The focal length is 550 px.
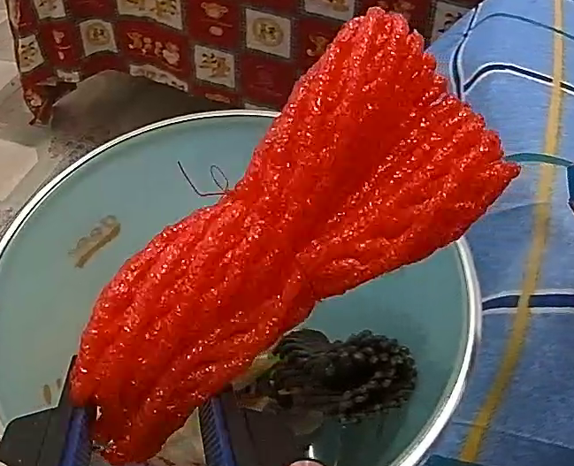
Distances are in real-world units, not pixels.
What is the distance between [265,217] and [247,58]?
838 mm

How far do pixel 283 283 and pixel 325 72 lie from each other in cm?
4.3

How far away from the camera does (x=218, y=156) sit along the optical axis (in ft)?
1.001

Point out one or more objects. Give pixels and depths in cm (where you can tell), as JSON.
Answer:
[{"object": "teal bin", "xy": [48, 233], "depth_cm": 25.8}, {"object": "red foam net", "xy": [309, 206]}]

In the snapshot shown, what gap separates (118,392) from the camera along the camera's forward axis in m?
0.093

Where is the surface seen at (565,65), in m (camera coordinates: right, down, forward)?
(0.194, -0.108, 0.321)

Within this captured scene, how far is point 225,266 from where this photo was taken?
0.100 m

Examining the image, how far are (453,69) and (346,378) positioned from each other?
22.0cm

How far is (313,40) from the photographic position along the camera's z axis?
32.17 inches

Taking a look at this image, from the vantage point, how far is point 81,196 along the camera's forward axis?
272 millimetres

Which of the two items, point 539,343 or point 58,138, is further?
point 58,138

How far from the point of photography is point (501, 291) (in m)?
0.247

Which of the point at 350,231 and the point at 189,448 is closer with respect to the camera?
the point at 350,231

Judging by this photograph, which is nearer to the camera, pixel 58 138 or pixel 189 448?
pixel 189 448

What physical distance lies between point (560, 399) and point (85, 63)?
1033 mm

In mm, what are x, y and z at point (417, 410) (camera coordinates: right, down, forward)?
(65, 82, 244)

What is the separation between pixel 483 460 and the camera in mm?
209

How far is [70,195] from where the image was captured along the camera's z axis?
0.265 meters
